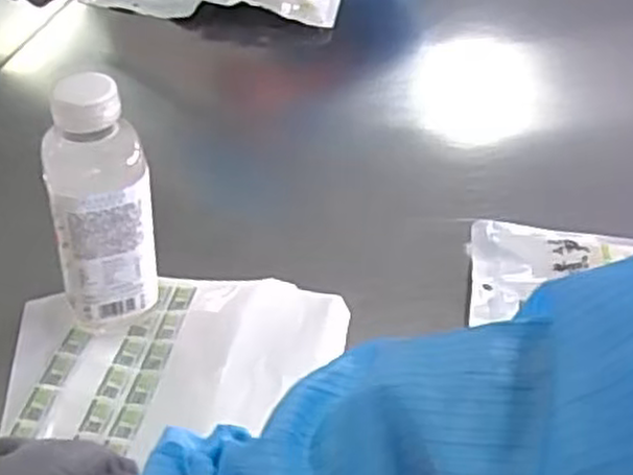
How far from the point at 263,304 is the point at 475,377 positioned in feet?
0.837

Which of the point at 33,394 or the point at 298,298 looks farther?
the point at 298,298

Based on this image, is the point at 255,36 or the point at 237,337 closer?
the point at 237,337

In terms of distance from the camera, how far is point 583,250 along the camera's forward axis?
24.09 inches

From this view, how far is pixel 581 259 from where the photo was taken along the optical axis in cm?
60.9

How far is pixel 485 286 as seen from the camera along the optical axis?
0.587 meters

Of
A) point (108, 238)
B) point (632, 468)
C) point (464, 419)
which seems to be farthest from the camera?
point (108, 238)

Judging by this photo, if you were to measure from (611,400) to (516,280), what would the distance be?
34.0cm

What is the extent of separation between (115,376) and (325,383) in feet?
0.660

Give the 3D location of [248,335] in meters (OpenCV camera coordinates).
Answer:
(-0.047, 0.066, 0.532)

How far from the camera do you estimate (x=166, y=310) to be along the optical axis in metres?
0.564

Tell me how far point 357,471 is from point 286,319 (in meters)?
0.229

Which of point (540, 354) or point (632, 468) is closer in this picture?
point (632, 468)

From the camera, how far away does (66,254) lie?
497mm

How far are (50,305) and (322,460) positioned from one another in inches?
11.54

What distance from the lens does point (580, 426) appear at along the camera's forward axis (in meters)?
0.267

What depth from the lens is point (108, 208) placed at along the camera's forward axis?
1.556 ft

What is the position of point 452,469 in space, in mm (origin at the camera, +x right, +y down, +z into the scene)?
(51, 87, 305)

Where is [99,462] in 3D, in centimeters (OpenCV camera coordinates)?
(-11.1, 11.5, 39.9)

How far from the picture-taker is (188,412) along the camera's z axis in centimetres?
49.6

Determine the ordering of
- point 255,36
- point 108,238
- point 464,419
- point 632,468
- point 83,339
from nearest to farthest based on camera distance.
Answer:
point 632,468, point 464,419, point 108,238, point 83,339, point 255,36

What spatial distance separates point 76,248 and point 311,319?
0.169 m

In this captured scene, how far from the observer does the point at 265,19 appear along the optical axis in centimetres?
92.8
